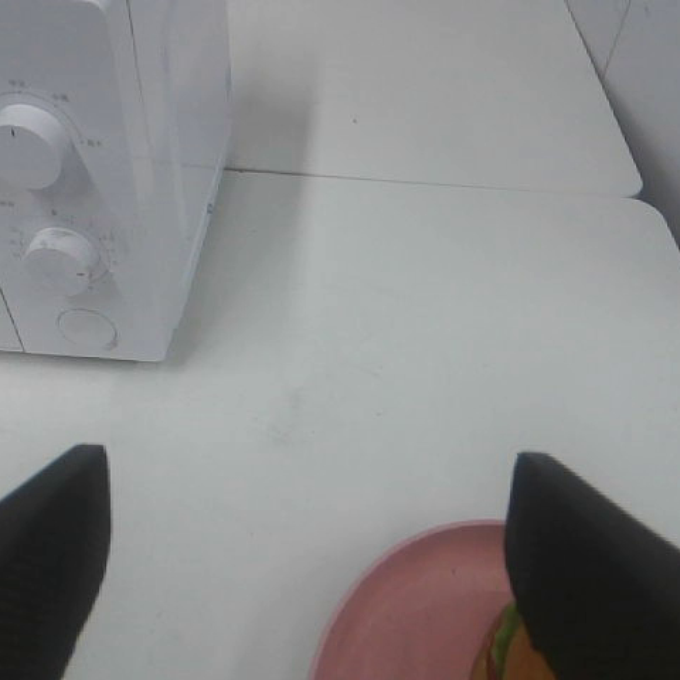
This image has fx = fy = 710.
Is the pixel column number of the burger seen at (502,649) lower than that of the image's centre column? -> no
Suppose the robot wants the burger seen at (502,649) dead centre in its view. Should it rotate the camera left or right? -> right
